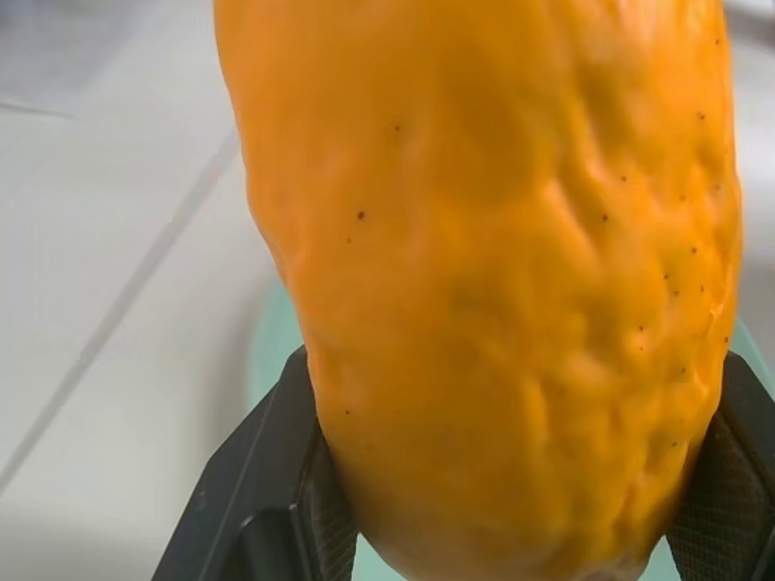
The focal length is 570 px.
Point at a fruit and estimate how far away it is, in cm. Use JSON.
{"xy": [491, 248], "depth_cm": 5.1}
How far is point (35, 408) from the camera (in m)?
0.193
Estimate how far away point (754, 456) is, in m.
0.060
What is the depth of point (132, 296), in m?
0.226
